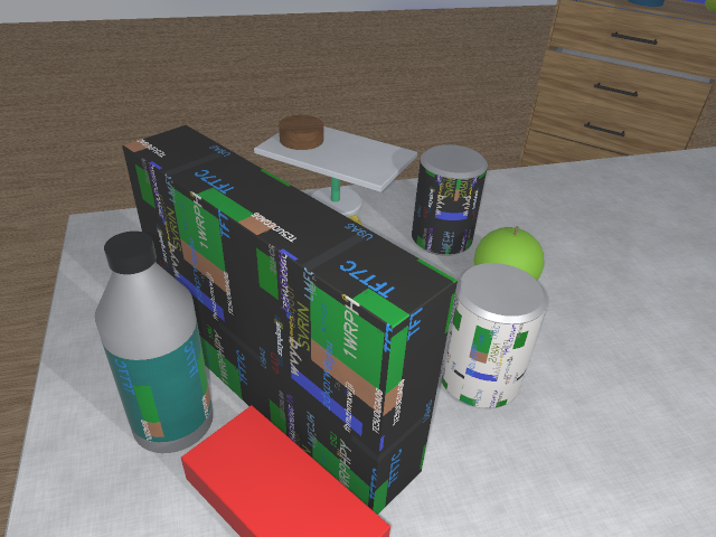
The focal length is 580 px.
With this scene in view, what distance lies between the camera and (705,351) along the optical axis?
573 millimetres

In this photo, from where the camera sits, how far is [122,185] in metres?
2.512

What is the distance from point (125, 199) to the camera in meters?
2.422

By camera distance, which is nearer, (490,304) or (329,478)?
(329,478)

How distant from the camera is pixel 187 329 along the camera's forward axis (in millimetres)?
406

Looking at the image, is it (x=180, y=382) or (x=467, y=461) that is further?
(x=467, y=461)

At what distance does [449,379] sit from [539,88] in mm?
1951

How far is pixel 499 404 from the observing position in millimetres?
501

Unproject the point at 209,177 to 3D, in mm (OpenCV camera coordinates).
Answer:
(-106, -65, 415)

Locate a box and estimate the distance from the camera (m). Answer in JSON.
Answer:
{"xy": [300, 308], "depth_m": 0.361}

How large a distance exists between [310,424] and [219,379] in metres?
0.132

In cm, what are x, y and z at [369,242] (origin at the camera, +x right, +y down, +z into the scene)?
(0.7, -1.6, 36.0)

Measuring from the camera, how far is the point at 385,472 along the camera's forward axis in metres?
0.396

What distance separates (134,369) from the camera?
399 mm

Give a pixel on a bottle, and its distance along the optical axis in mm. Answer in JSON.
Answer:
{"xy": [153, 347], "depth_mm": 389}

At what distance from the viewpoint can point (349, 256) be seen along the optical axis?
34.7 cm

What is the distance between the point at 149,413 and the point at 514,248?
0.374 meters

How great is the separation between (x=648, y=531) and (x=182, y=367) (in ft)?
1.182

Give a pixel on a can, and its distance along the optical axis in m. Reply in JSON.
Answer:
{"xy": [448, 199], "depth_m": 0.629}

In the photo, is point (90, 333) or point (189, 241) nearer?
point (189, 241)

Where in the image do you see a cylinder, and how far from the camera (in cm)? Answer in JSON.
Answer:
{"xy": [301, 132], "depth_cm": 69.5}
